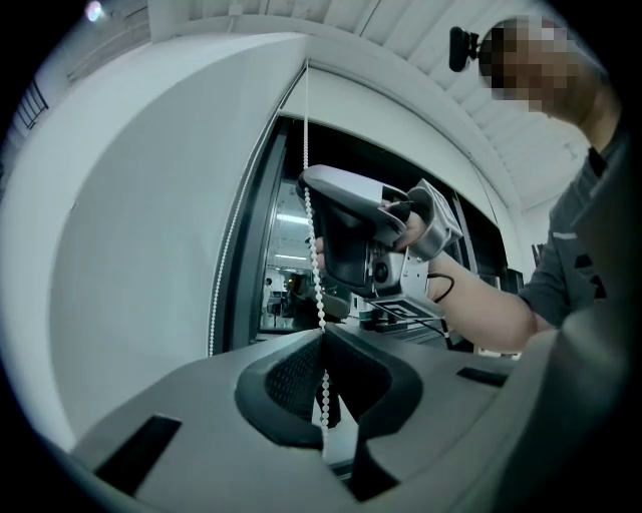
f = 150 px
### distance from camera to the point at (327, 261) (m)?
Somewhere near 0.158 m.

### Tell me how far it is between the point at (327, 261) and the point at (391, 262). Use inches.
My estimate is 2.5 in.

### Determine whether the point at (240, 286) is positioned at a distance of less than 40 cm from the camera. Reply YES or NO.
YES

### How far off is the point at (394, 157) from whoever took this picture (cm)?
The point at (394, 157) sits about 56.2 cm away.

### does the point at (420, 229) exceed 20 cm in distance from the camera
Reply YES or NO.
NO

